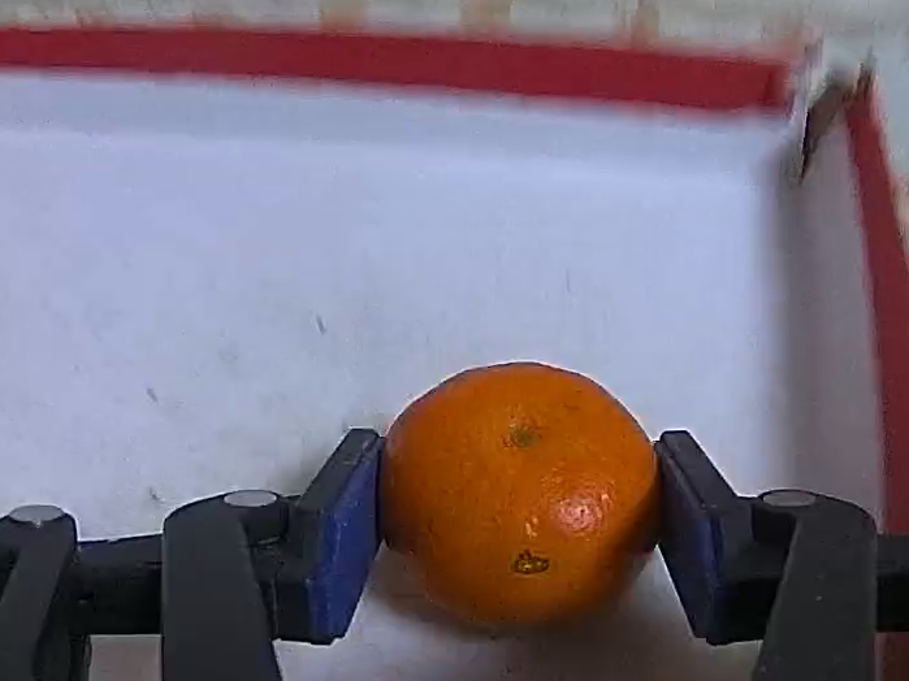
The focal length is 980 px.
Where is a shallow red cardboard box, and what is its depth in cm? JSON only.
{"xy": [323, 55], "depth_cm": 25.4}
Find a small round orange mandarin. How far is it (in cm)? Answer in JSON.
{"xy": [520, 493], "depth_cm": 12.5}
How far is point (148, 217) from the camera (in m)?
0.243
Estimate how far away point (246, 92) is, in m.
0.261
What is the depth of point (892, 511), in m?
0.144
